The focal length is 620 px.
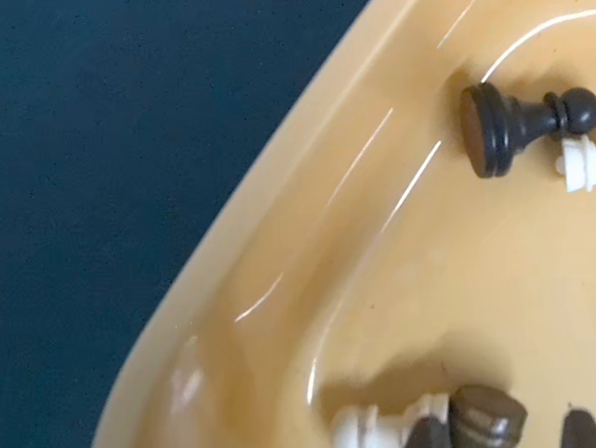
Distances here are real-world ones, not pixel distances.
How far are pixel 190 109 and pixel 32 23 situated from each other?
0.044 m

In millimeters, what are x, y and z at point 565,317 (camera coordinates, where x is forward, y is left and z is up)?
(144, -63, -22)

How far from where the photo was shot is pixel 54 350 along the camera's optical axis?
7.15 inches

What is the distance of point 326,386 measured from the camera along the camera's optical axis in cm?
15.9

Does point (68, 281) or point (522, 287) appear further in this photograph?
point (68, 281)

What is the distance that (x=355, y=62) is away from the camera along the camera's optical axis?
0.097m

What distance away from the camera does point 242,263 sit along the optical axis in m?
0.107

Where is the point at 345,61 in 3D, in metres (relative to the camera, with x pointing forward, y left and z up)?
(0.097, -0.007, 0.023)

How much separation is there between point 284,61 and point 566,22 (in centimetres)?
7.2

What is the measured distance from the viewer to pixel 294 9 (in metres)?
0.162

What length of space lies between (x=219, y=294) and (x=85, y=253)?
3.19 inches

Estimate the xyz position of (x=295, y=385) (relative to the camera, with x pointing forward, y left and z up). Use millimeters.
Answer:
(157, -2, -33)

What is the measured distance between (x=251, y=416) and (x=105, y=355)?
0.048 m

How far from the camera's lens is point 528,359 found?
5.75 inches

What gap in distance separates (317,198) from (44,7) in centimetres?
10.0

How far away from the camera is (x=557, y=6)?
0.447 ft

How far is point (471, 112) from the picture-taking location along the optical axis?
136mm

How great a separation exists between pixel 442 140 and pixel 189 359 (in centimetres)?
7.2

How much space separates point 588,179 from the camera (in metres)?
0.135
